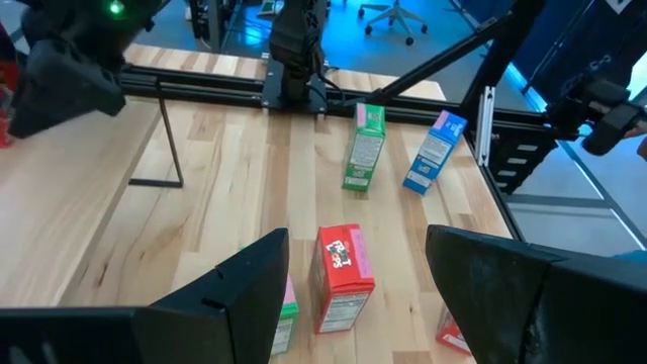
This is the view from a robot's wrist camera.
Of the spot at pixel column 84, row 202 and the spot at pixel column 300, row 181, the shallower in depth is the spot at pixel column 84, row 202.
In this image, the depth of the spot at pixel column 113, row 118 is roughly 0.354m.
In the real scene, the spot at pixel column 341, row 343 and the spot at pixel column 84, row 202 are separated by 0.302m, point to point.
The additional distance from the camera to the spot at pixel column 376, row 236, beyond the spot at pixel column 341, row 343, is 0.111m.
